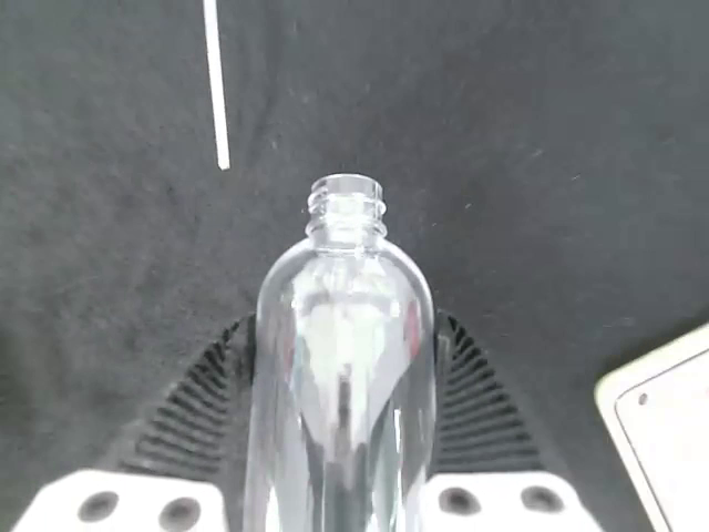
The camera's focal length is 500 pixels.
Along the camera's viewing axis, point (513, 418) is 9.3 centimeters out.
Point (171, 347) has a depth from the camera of 18.1 centimeters.
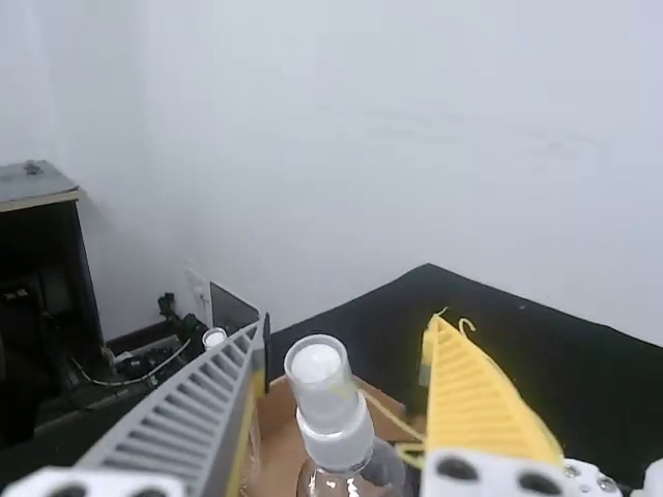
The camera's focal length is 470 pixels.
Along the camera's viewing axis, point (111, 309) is 172.2 centimeters out.
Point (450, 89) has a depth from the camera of 68.7 centimeters.
